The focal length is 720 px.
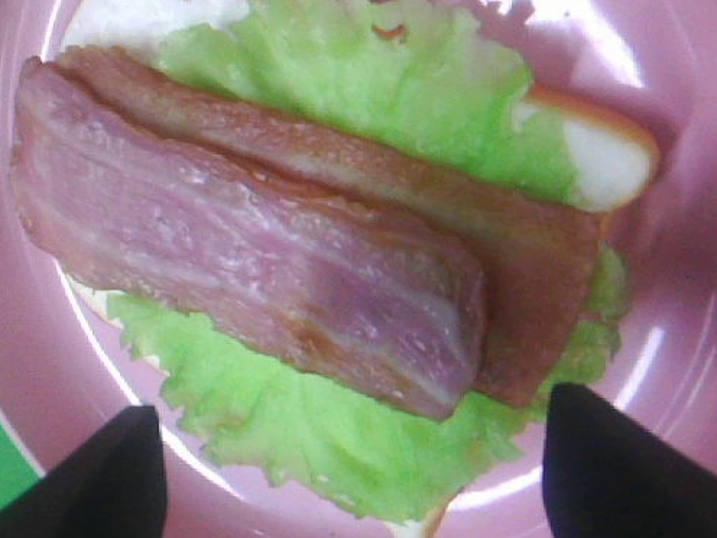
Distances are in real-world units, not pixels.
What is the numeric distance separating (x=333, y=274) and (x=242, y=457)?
5.9cm

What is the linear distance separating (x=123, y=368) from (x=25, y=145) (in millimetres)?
69

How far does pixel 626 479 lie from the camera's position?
0.299 feet

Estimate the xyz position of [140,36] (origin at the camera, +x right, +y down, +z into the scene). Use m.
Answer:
(-0.048, -0.051, 0.158)

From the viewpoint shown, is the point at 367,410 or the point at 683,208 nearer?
the point at 683,208

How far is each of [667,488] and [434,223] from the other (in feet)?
0.221

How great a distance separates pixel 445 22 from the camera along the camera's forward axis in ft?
0.434

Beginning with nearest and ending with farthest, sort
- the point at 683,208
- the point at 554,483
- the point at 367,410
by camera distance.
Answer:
the point at 554,483 < the point at 683,208 < the point at 367,410

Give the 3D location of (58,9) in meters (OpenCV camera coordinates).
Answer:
(-0.075, -0.065, 0.181)

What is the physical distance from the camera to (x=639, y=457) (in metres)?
0.094

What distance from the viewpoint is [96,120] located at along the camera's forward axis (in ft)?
0.531

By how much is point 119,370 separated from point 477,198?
0.421 ft

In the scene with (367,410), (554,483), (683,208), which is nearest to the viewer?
(554,483)

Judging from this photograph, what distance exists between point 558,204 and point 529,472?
73 millimetres

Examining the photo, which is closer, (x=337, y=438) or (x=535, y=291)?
(x=535, y=291)

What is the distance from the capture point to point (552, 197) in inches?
5.27

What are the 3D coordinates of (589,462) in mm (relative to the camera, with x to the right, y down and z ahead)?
(32, 27, 102)

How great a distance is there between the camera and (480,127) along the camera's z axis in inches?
5.31

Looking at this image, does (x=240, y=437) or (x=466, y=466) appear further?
(x=240, y=437)

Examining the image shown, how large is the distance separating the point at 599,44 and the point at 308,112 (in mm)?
57

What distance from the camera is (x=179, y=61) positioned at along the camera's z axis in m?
0.152

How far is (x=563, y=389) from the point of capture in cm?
11.8

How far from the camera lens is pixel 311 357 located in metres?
0.161
